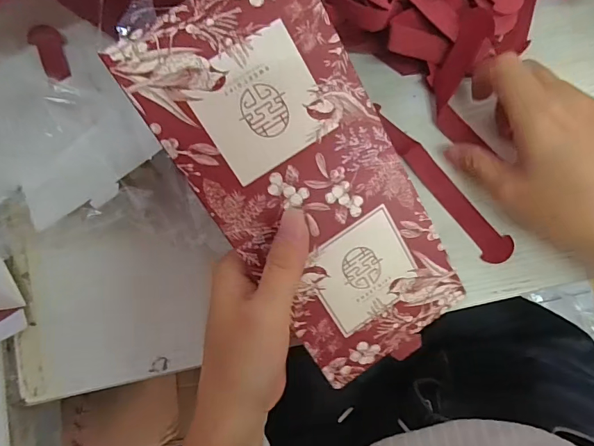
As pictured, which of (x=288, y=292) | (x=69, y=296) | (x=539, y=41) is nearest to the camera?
(x=288, y=292)

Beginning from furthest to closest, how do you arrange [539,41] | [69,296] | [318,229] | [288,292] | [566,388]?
[566,388]
[69,296]
[539,41]
[318,229]
[288,292]

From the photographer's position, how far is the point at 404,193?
0.238 meters

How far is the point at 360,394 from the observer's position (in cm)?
37.9

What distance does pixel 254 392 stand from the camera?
0.209 meters

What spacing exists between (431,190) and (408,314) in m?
0.082

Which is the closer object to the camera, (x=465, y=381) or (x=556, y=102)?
(x=556, y=102)

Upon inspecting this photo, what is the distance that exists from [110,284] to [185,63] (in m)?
0.166

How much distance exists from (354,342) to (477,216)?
0.113 meters

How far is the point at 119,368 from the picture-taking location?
30.2cm

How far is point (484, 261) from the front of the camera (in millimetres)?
266

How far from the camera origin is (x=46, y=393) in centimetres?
30.7

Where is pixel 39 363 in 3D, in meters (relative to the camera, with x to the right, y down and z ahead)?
(-0.174, 0.096, 0.310)

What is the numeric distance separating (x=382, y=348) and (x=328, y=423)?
0.164m

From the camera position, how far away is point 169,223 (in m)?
0.282

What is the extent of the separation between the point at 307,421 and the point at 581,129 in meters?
0.328

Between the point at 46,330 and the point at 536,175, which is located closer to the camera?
the point at 536,175

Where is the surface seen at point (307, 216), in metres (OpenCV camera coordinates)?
(0.006, -0.003, 0.228)

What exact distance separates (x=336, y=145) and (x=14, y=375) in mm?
271

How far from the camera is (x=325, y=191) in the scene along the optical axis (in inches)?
8.95

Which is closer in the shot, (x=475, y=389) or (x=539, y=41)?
(x=539, y=41)

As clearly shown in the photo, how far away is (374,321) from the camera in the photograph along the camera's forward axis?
0.250 meters

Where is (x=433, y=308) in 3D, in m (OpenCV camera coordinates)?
(0.084, 0.052, 0.257)
